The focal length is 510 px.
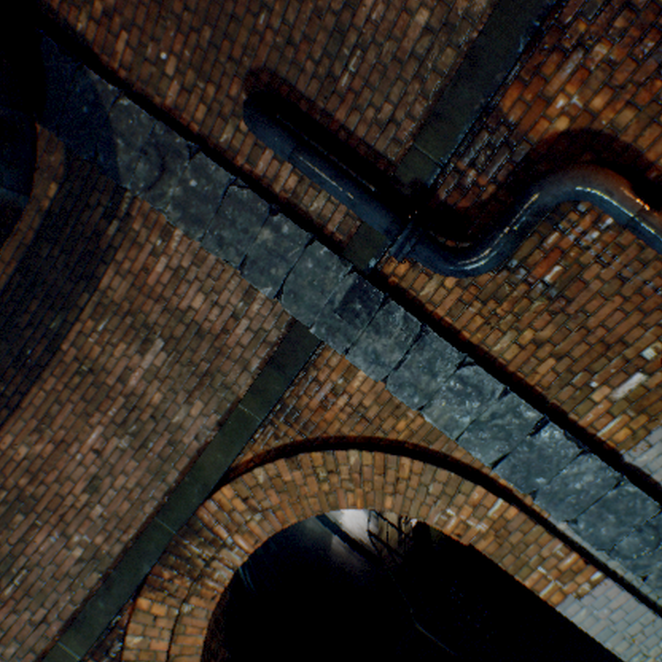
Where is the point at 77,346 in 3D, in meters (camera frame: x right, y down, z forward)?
(-2.38, 0.14, 5.12)

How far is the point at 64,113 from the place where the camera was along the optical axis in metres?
4.38

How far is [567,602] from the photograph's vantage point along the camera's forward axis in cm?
455

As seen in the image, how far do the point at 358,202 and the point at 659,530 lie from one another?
11.4 ft

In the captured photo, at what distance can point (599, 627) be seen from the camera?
452 cm

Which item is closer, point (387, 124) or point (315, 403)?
point (387, 124)

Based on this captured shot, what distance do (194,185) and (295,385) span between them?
1.90 meters

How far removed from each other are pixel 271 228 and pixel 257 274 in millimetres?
417

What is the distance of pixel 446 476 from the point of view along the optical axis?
171 inches

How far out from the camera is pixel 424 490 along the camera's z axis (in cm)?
446

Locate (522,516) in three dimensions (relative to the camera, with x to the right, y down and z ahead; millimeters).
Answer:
(1667, 1598, 4282)

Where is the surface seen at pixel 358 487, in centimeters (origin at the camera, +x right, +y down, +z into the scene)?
(27, 141, 463)

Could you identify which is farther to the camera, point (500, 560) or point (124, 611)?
point (124, 611)

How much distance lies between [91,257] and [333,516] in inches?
390

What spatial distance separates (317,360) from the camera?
4.57m

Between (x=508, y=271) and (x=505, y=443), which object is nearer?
(x=508, y=271)

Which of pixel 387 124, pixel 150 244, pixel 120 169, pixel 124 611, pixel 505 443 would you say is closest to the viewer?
pixel 387 124

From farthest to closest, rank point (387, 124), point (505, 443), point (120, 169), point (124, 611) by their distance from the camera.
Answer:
point (124, 611), point (120, 169), point (505, 443), point (387, 124)

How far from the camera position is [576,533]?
4.09 m

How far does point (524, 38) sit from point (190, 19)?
2484 mm

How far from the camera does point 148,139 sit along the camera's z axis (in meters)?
4.20

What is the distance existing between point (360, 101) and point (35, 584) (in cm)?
526

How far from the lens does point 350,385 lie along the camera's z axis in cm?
455
